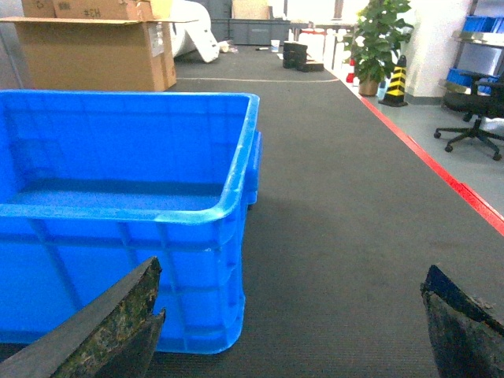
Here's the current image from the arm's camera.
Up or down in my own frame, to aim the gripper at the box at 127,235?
down
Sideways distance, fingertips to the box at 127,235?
4.0 inches to the left
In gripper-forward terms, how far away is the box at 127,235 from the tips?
3.9 inches
